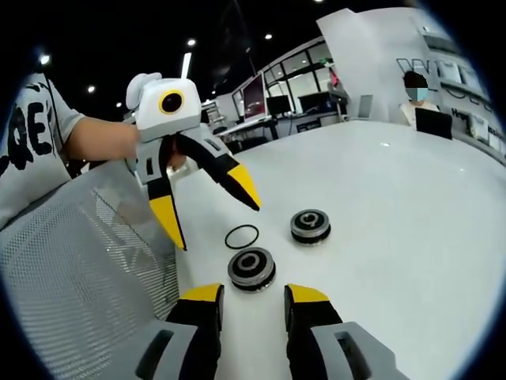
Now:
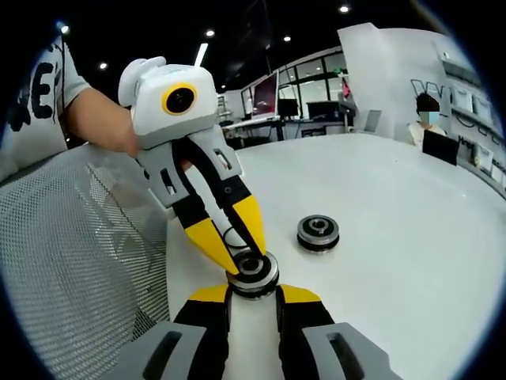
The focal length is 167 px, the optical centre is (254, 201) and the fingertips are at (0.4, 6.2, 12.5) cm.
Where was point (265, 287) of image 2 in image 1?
[263, 281]
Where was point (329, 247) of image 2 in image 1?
[322, 238]
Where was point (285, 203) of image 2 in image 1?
[281, 200]
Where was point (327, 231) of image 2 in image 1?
[318, 223]
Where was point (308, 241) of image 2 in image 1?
[300, 235]
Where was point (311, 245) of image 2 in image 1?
[304, 238]
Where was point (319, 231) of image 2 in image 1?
[310, 224]
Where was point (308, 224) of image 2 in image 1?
[299, 219]
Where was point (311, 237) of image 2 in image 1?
[302, 231]
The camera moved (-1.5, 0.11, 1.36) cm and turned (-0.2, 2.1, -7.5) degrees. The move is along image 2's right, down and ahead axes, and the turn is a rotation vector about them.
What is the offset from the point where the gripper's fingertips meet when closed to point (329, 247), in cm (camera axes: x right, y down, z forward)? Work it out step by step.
In image 1: (322, 238)
Lens distortion: too large to triangulate
Estimated depth: about 13.9 cm
Right of the camera: about 6.9 cm
Down from the camera: about 4.2 cm
From the fingertips = (right, down, depth) - fingertips = (6.9, 4.2, 13.9) - (0.4, 6.2, 12.5) = (6.5, -2.0, 1.4) cm
Between the fingers? no
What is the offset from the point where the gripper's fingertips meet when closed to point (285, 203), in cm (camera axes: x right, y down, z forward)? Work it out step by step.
In image 1: (281, 200)
Lens distortion: too large to triangulate
Estimated depth: about 23.6 cm
Right of the camera = (x - centre x) * depth / focal length = (285 - 254) * 23.6 / 167 = 4.4 cm
Down from the camera = (y - centre y) * depth / focal length = (203 - 201) * 23.6 / 167 = 0.3 cm
From the fingertips = (right, down, depth) - fingertips = (4.4, 0.3, 23.6) - (0.4, 6.2, 12.5) = (4.0, -5.9, 11.1) cm
Between the fingers? no
